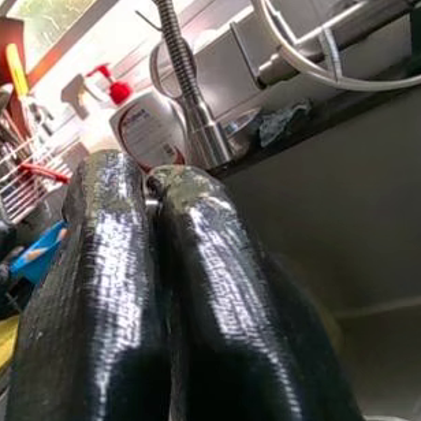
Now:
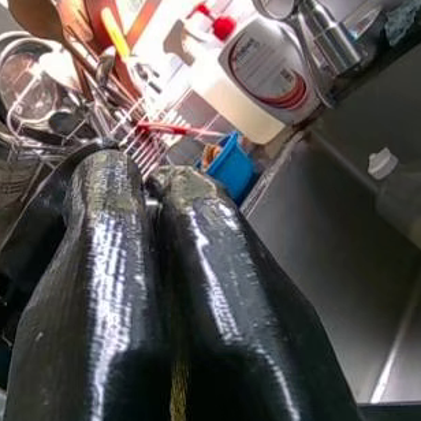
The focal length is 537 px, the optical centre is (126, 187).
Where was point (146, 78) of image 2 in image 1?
[39, 120]
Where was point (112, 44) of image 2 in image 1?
[11, 81]
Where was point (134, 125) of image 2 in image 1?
[18, 164]
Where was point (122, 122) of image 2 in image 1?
[6, 158]
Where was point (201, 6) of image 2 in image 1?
[103, 67]
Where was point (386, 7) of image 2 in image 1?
[263, 110]
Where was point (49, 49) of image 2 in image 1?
out of view
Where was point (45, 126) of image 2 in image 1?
out of view
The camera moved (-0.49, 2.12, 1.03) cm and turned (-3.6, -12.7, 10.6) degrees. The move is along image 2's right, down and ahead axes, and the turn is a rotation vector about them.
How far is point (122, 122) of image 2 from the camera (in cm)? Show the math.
In image 1: (6, 158)
Lens distortion: small
Without the rotation = (6, 158) rotated by (3.6, 12.7, -10.6) degrees = (120, 137)
Shift in y = 137 - 122 = 15 px
Pixels from centre = 137 - 187 = -50 px
Depth = (focal length * move down - pixels from centre * move ahead) / shift = (537 * 2.12 - (-50) * 1.03) / 15 = (1138.44 - (-51.5)) / 15 = 1189.94 / 15 = 79.3 cm
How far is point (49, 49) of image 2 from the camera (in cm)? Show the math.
In image 1: out of view, so can't triangulate
Depth by eye: about 83.6 cm
